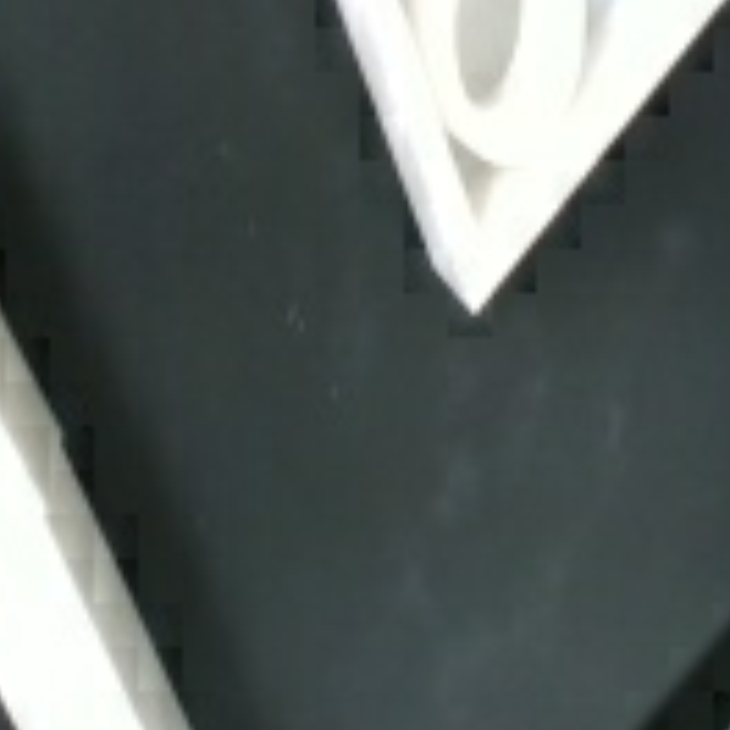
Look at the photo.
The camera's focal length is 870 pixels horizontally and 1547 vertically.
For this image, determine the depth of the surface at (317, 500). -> 21.8 centimetres
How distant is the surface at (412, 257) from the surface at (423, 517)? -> 3.9 centimetres
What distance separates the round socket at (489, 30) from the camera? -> 20.3 centimetres
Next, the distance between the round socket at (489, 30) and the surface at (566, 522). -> 7.8 centimetres
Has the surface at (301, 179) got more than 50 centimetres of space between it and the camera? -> no
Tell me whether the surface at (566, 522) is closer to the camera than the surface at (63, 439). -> no
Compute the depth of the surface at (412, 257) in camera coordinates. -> 21.5 centimetres
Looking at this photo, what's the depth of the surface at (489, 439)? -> 22.6 centimetres
